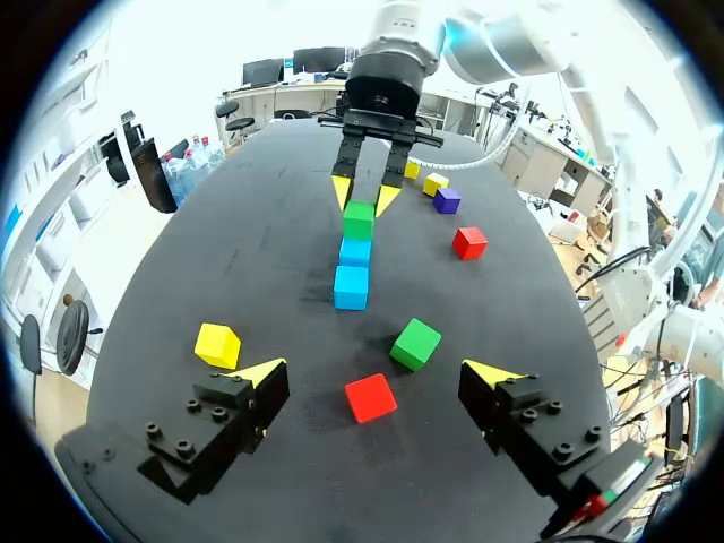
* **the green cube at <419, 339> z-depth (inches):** 7
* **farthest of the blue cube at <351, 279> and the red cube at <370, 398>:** blue cube
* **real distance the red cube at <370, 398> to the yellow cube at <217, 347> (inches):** 5
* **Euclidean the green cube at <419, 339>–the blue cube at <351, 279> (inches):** 3
